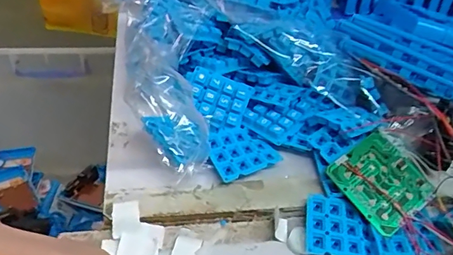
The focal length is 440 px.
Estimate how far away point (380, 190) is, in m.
0.367
